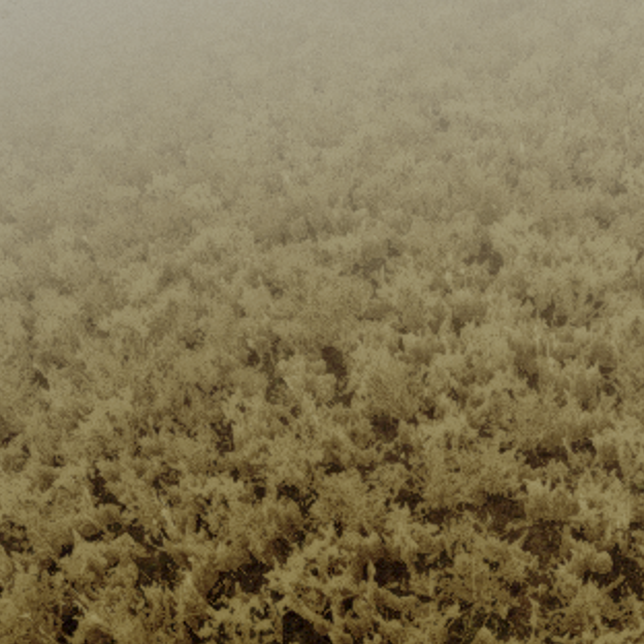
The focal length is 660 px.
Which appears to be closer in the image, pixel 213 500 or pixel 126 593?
pixel 126 593

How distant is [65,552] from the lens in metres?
5.39

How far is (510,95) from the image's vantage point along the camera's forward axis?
10.3m

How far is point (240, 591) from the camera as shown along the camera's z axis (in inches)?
180

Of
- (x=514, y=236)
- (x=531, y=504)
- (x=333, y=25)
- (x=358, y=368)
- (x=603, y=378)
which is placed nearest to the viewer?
(x=531, y=504)

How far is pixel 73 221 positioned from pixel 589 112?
24.7 ft

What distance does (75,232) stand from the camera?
1043cm

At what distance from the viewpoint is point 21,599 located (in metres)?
4.34

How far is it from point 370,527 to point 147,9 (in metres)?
20.8

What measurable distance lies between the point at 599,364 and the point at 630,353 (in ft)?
1.57

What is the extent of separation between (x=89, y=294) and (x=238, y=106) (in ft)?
20.1

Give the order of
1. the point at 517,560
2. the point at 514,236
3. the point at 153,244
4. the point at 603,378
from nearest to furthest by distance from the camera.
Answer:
1. the point at 517,560
2. the point at 603,378
3. the point at 514,236
4. the point at 153,244

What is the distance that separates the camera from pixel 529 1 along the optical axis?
13825mm

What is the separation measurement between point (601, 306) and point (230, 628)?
4.32 meters

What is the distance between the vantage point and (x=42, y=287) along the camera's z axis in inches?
361

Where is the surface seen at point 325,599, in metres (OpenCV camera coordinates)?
(0.02, 1.92, 4.31)

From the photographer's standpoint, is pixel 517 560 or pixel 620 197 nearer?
pixel 517 560

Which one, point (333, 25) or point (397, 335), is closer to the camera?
point (397, 335)

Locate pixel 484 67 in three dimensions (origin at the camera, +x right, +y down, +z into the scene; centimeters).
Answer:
(244, -379, 1110)

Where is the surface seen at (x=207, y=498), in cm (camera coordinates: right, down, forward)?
(-94, 146, 518)

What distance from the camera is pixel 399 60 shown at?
39.3 feet

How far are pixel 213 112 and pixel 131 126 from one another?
5.54ft

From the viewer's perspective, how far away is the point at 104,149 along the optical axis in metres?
12.3
